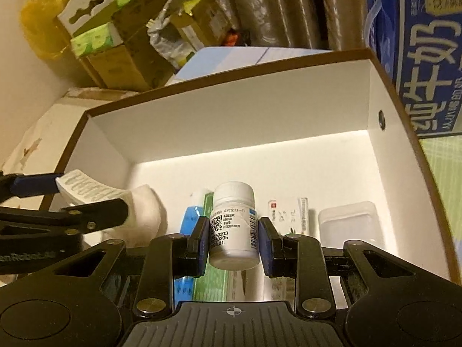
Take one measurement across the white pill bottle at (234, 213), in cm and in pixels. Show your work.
Real size ≈ 4.5 cm
Edges: (234, 181), (234, 271)
Apparent size = 271 - 181 = 90 px
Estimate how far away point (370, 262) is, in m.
0.077
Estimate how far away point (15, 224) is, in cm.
10.8
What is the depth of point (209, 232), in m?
0.130
